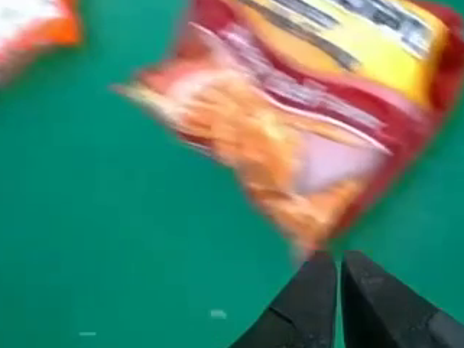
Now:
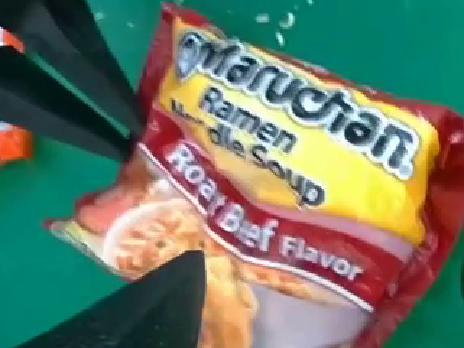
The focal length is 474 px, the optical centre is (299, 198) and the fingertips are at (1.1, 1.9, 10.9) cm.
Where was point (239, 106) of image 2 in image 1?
out of view
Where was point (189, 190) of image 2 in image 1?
[245, 61]
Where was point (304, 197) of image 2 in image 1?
[345, 66]
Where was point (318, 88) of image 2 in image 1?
out of view
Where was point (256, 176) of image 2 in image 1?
[305, 50]
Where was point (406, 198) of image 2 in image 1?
[420, 74]
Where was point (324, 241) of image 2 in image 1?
[357, 100]
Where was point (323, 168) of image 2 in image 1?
[360, 45]
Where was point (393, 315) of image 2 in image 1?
[403, 160]
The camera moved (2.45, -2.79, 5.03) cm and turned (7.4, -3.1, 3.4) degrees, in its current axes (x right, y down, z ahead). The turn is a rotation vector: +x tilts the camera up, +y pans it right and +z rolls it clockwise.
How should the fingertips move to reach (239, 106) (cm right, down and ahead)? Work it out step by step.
Match in image 1: out of view, so can't triangulate
Depth: about 15.1 cm
Right of the camera = (x - centre x) * depth / focal length = (239 - 299) * 15.1 / 474 = -1.9 cm
Down from the camera = (y - centre y) * depth / focal length = (106 - 198) * 15.1 / 474 = -2.9 cm
From the fingertips = (right, down, depth) - fingertips = (-1.9, -2.9, 15.1) - (1.1, 1.9, 10.9) = (-3.0, -4.8, 4.2) cm
Would the fingertips close on that exact spot? no
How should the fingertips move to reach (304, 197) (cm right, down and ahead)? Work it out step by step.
Match in image 1: (345, 66)
Lens distortion: small
Without the rotation = (345, 66) rotated by (-7.4, 3.1, -3.4) degrees = (363, 126)
Parallax in y = 126 - 197 = -71 px
Pixels from centre = 126 - 198 = -72 px
Depth = (focal length * move down - pixels from centre * move ahead) / parallax = (474 * (-2.79) - (-72) * 5.03) / (-71) = (-1322.46 - (-362.16)) / (-71) = -960.3 / (-71) = 13.5 cm
Right of the camera = (x - centre x) * depth / focal length = (304 - 299) * 13.5 / 474 = 0.1 cm
Down from the camera = (y - centre y) * depth / focal length = (197 - 198) * 13.5 / 474 = 0.0 cm
From the fingertips = (right, down, depth) - fingertips = (0.1, 0.0, 13.5) - (1.1, 1.9, 10.9) = (-1.0, -1.9, 2.6) cm
Would the fingertips close on that exact spot? no
